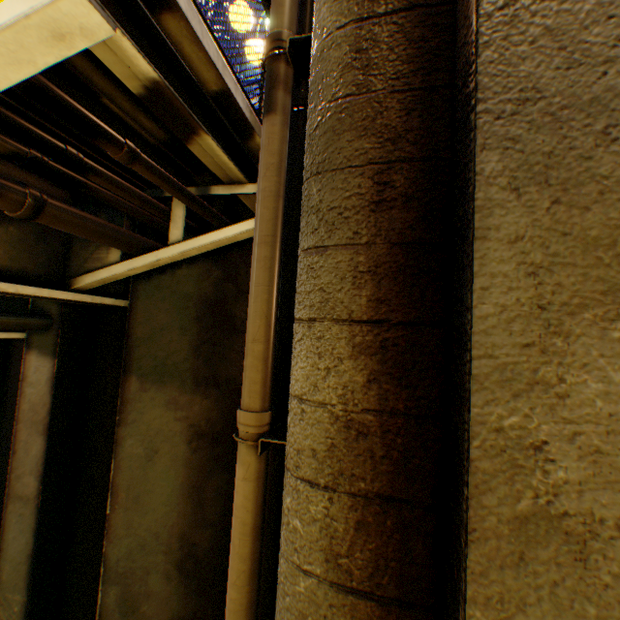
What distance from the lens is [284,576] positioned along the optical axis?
1.59 m

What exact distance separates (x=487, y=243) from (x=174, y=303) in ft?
10.4

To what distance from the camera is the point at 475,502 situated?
100 cm

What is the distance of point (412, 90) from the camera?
154cm

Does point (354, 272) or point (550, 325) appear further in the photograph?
point (354, 272)

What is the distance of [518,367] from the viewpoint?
1004mm

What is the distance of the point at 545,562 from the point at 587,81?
154cm

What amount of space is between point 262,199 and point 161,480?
10.1 feet

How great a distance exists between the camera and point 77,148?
277 cm

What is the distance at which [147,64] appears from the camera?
1.56 m

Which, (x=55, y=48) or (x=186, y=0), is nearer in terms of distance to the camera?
(x=55, y=48)

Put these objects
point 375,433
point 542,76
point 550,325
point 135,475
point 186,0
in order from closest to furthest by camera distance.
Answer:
1. point 550,325
2. point 542,76
3. point 375,433
4. point 186,0
5. point 135,475

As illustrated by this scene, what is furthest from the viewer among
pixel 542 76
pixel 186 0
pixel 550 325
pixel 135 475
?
pixel 135 475

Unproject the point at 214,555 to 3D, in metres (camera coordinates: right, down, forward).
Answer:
(-0.97, 2.51, 3.17)

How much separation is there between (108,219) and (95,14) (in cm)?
253

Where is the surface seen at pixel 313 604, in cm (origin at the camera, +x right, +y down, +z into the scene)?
(2, 139, 147)

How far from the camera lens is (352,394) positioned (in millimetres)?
1490

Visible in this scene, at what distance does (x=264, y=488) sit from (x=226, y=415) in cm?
145

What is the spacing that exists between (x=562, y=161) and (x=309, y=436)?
1.50 metres

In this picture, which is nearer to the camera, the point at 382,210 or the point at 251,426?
the point at 382,210

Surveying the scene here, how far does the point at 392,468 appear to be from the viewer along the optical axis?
1.42 m

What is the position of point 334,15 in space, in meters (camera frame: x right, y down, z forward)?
(0.14, -1.64, 1.73)

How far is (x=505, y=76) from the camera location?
1090mm
